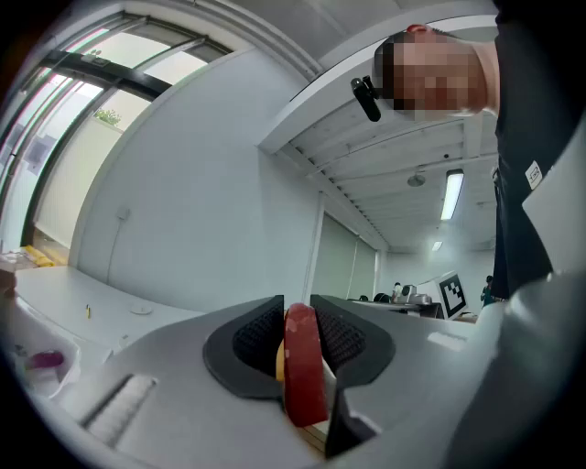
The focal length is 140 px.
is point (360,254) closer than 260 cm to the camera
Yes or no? No
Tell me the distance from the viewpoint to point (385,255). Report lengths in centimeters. Somewhere near 453.1 cm.
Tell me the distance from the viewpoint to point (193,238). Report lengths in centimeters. Close to 89.7 cm.
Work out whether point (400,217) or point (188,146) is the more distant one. It's point (400,217).
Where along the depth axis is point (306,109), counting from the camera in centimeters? Around 84.9 cm.
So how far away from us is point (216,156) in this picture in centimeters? I'd say 101.7 cm.
